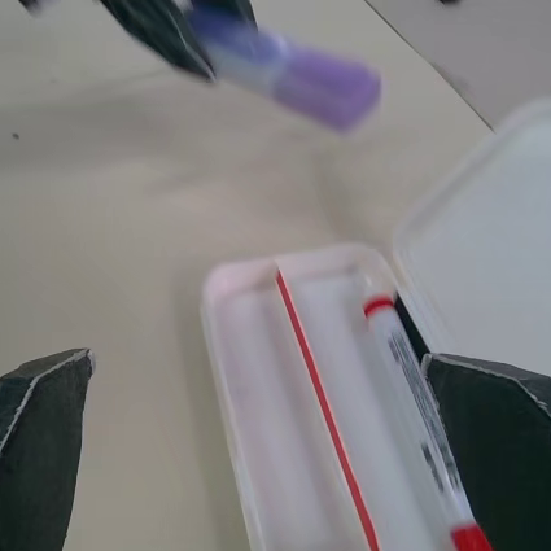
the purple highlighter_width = 2.4 cm
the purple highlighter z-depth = 21.3 cm
